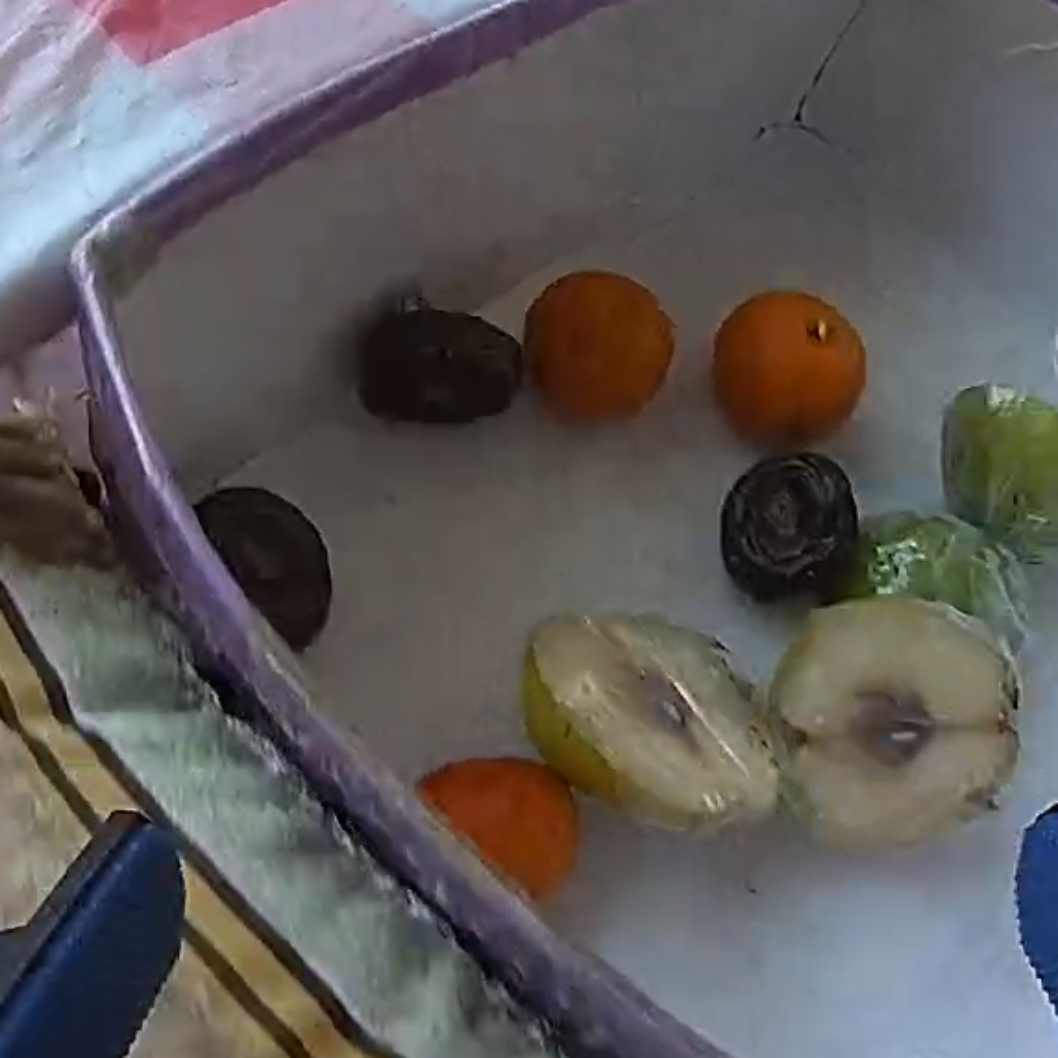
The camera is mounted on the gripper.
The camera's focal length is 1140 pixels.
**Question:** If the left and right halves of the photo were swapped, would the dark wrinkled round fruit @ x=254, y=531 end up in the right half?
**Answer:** Yes

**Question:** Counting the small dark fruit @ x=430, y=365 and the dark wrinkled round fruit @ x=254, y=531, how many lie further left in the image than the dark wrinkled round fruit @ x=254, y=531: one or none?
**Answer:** None

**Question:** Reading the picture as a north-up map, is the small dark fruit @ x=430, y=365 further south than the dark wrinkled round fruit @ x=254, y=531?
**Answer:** No

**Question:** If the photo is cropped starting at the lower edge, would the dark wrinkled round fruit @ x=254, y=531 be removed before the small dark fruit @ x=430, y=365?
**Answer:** Yes

